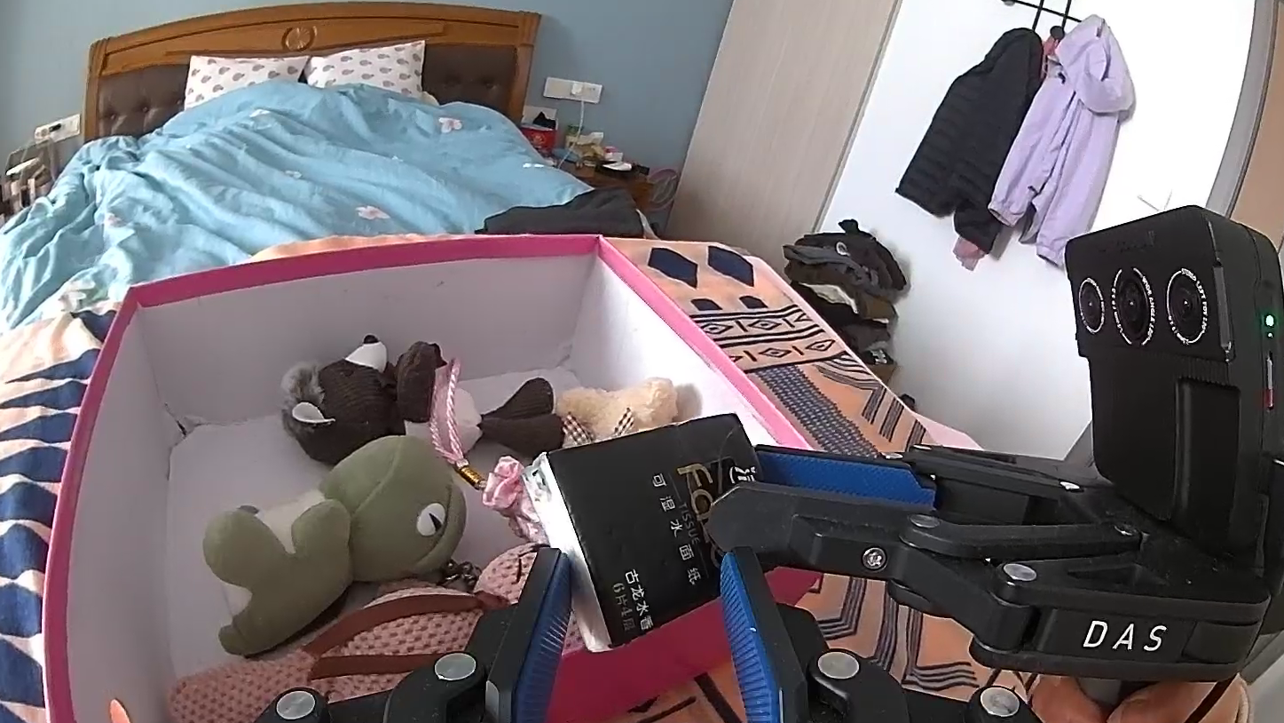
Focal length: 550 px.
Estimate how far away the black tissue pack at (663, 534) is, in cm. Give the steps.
Actual span ~ 4.3 cm
Opposite edges: (628, 434), (691, 611)
Span in pixels = sqrt((691 - 628)**2 + (611 - 434)**2) = 188 px
Depth = focal length * actual span / span in pixels = 550 * 4.3 / 188 = 12.6 cm
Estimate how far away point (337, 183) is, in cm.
85.8
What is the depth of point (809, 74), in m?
1.601
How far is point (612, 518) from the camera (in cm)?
11.8
